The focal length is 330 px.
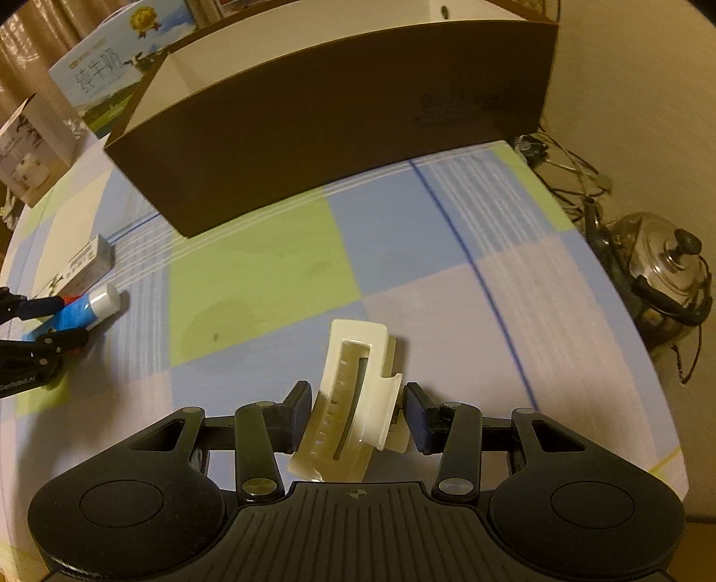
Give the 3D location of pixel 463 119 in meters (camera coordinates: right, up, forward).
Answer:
(0.084, 0.151, 0.226)

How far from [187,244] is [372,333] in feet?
0.670

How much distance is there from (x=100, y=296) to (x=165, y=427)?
232mm

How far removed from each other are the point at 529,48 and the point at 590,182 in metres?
0.602

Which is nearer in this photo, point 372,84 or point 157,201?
point 372,84

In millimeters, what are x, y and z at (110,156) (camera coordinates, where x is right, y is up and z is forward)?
(-171, 107, 167)

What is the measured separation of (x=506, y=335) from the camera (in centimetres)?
18.4

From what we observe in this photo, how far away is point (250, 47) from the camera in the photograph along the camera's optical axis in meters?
0.306

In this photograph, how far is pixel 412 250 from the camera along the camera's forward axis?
22.0 centimetres

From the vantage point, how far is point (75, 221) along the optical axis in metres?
0.339

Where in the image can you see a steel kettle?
(662,263)

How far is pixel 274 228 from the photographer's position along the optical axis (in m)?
0.251

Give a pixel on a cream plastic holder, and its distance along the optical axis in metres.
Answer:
[353, 390], 0.148 metres

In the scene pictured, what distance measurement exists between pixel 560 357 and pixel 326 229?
0.594ft

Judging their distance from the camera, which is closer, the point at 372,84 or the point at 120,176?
the point at 372,84

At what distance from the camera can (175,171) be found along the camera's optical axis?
20.2cm

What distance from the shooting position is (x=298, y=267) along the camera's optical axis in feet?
0.759

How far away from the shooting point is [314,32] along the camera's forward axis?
1.019 feet

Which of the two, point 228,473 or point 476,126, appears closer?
point 228,473
